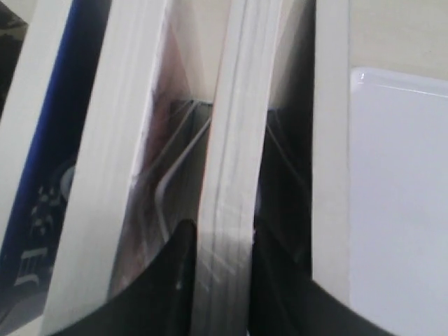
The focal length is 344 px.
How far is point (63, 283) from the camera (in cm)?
9.2
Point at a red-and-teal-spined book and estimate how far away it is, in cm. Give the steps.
Pixel: (231, 140)
Edge pixels: (206, 165), (258, 170)
Size in pixels = √((258 − 206)² + (170 − 165)²) = 52 px
Real size ≈ 1.5 cm
Depth = focal length × real size / size in pixels = 344 × 1.5 / 52 = 9.9 cm
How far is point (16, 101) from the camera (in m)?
0.11
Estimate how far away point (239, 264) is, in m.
0.09
